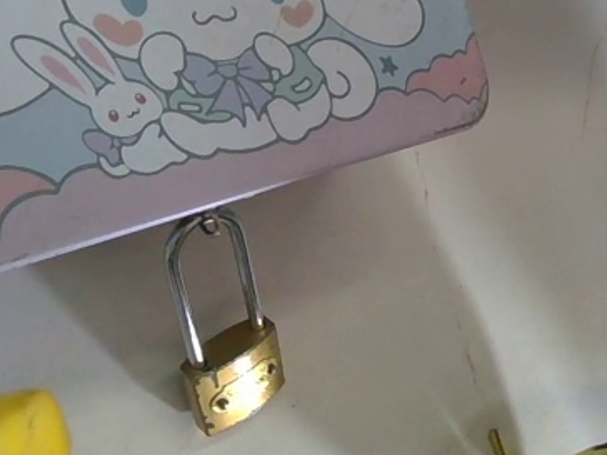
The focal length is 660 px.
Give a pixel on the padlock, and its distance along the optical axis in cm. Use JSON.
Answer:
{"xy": [232, 370], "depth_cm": 19.8}

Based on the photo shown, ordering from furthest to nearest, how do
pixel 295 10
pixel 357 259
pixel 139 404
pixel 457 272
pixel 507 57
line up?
pixel 507 57 > pixel 457 272 > pixel 357 259 > pixel 139 404 > pixel 295 10

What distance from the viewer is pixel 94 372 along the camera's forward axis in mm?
199

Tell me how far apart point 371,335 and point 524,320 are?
3.56 inches

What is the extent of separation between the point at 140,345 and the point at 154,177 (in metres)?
0.086

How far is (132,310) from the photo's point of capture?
0.675 ft

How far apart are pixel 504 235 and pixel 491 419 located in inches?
3.20

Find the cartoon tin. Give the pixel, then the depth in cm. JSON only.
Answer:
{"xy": [149, 29], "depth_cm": 13.7}

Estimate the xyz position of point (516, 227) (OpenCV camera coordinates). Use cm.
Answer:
(10.1, 0.0, 30.3)

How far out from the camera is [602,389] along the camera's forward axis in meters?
0.326

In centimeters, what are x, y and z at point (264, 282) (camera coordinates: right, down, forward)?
(-1.3, 1.8, 23.0)

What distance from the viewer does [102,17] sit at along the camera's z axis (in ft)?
0.433

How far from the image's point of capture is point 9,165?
121mm

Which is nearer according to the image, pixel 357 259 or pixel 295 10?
pixel 295 10

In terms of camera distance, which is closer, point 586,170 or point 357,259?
point 357,259

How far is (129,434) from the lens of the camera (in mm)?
202

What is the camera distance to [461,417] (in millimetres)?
272

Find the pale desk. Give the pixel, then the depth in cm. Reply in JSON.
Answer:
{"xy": [582, 112], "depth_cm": 34.2}

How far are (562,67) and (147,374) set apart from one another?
0.860ft

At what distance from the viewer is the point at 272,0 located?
154 mm
